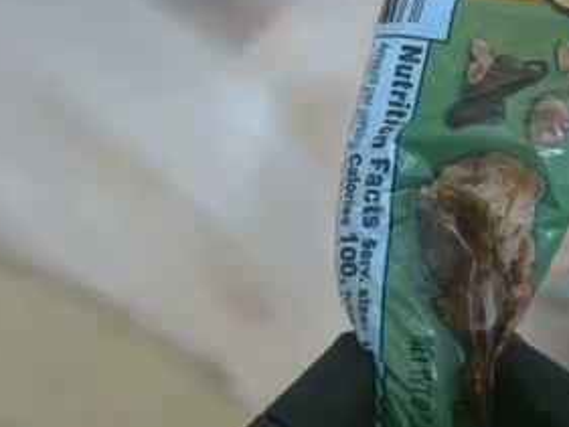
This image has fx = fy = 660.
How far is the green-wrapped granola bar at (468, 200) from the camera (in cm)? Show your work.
True span ≈ 3.5 cm
Edge pixels: (345, 170), (567, 225)
Span in pixels = √((567 - 345)² + (225 - 170)²) = 229 px
Distance from the camera = focal length · true span / span in pixels = 660 · 3.5 / 229 = 10.1 cm
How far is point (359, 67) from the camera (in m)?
0.237
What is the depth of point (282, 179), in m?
0.234
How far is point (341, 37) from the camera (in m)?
0.235
